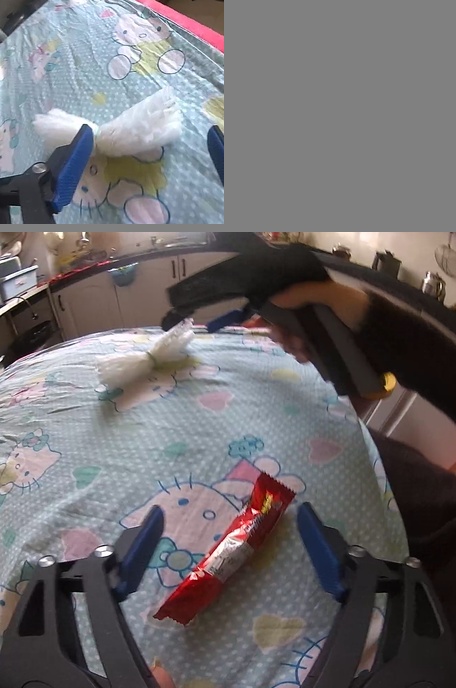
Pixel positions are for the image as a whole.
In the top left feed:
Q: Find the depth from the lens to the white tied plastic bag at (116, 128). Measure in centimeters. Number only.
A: 14.5
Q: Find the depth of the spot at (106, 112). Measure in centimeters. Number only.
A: 19.8
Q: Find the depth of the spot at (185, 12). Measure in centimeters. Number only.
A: 101.8
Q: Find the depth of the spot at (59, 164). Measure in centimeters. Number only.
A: 8.8
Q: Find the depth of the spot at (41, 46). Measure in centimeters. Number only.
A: 35.4
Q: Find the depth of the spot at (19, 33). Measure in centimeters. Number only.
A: 50.1
